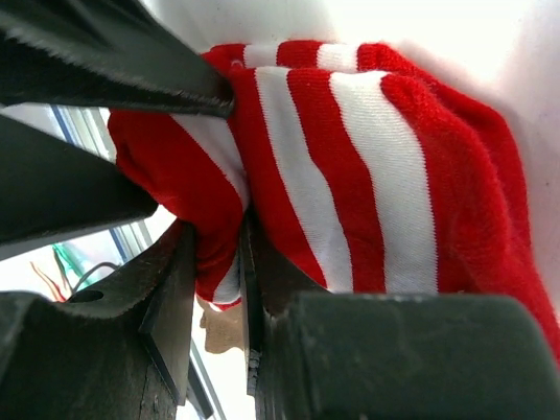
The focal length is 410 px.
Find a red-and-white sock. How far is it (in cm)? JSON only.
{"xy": [382, 179], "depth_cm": 9.0}
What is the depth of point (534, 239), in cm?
8.3
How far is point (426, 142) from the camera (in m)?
0.08
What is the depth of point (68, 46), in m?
0.07
